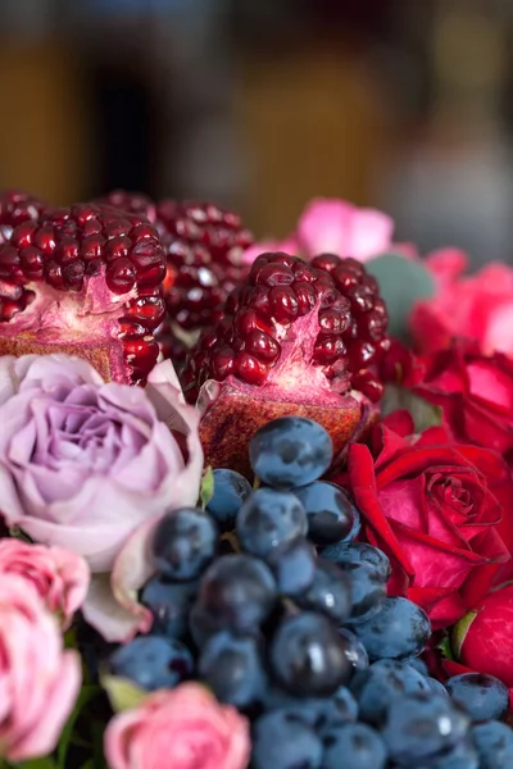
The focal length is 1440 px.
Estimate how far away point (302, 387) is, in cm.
40.0
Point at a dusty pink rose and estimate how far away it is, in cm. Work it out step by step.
Location: (334, 232)
Opposite edges: (245, 251), (393, 224)
Size in pixels = √((393 − 245)² + (251 − 224)²) = 150 px
Actual size ≈ 6.1 cm
Depth = focal length × actual size / size in pixels = 1440 × 6.1 / 150 = 58.6 cm
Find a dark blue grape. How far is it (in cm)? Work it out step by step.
Location: (316, 706)
Opposite edges: (264, 701), (357, 711)
Size in pixels = √((357 − 264)² + (711 − 701)²) = 94 px
Actual size ≈ 2.1 cm
Depth = focal length × actual size / size in pixels = 1440 × 2.1 / 94 = 32.2 cm
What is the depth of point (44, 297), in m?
0.405
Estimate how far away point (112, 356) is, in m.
0.392
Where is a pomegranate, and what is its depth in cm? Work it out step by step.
Location: (290, 353)
Opposite edges: (203, 432), (372, 278)
Size in pixels = √((372 − 203)² + (432 − 278)²) = 229 px
Actual size ≈ 6.3 cm
Depth = focal length × actual size / size in pixels = 1440 × 6.3 / 229 = 39.6 cm
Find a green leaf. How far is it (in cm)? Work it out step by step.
Location: (400, 287)
Opposite edges: (396, 254), (407, 340)
Size in pixels = √((407 − 396)² + (340 − 254)²) = 87 px
Actual size ≈ 3.3 cm
Depth = focal length × actual size / size in pixels = 1440 × 3.3 / 87 = 54.6 cm
